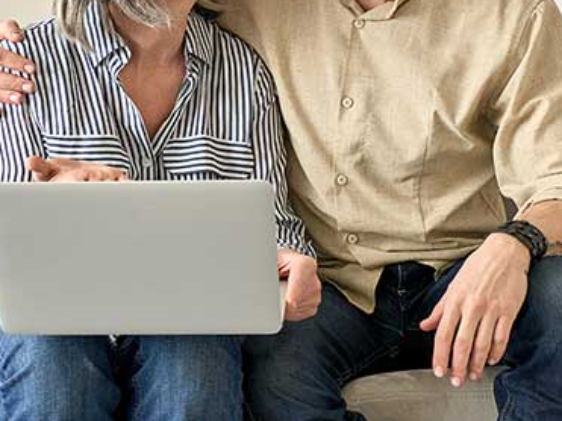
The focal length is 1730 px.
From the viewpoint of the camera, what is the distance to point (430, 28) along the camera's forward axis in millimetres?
2251

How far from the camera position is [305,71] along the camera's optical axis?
226 centimetres

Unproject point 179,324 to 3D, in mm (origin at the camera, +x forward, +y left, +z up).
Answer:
(1805, 105, -118)

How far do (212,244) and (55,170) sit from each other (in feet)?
1.33

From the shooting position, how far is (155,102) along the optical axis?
2221mm

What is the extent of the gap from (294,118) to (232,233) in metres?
0.54

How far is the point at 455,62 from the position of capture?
7.33 ft

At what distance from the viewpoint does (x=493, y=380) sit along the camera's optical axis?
6.87ft

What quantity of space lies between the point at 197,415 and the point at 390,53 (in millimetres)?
577

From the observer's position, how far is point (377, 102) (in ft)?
7.33

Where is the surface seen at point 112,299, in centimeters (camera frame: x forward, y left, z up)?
(180, 17, -9)

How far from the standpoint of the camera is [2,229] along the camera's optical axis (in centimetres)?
177

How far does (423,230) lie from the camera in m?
2.23

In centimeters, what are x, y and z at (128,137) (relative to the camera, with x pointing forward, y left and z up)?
(219, 19, 9)

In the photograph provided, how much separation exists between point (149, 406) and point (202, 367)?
0.25ft

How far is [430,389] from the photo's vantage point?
2105 mm

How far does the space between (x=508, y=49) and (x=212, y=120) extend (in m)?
0.39

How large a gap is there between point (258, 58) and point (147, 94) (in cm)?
16
